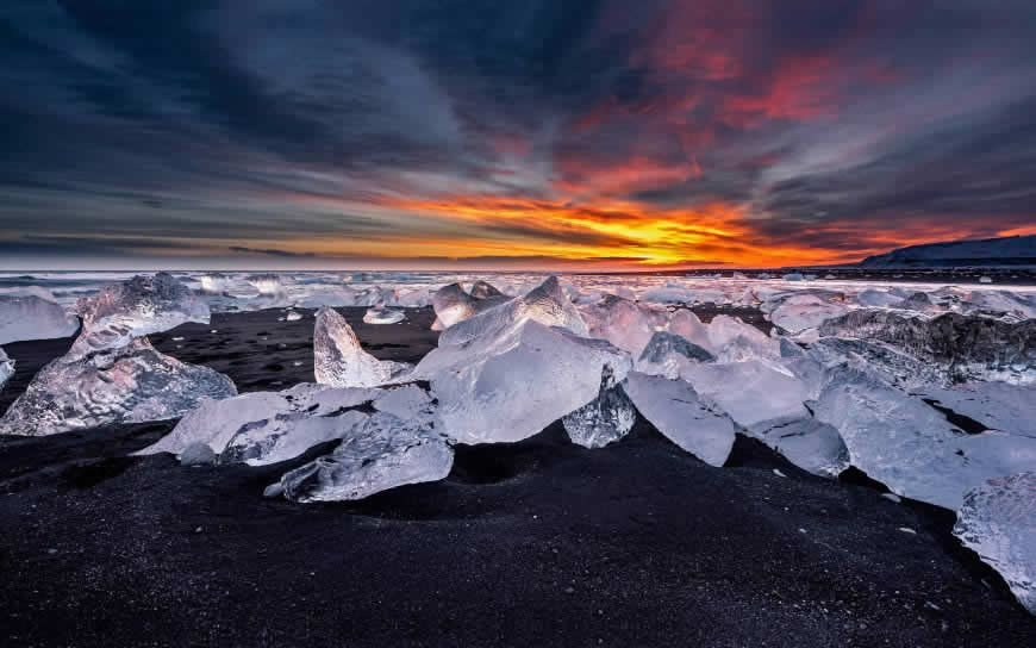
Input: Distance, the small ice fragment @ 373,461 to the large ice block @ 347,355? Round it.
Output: Approximately 120 cm.
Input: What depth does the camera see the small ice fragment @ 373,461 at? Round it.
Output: Approximately 178 cm.
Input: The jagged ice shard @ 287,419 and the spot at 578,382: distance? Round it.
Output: Approximately 118 cm.
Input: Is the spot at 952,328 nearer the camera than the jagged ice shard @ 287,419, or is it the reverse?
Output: The jagged ice shard @ 287,419.
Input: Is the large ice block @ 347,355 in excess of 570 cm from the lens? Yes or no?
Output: No.
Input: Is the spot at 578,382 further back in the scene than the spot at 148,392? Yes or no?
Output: No.
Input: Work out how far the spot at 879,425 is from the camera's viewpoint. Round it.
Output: Approximately 197 cm.
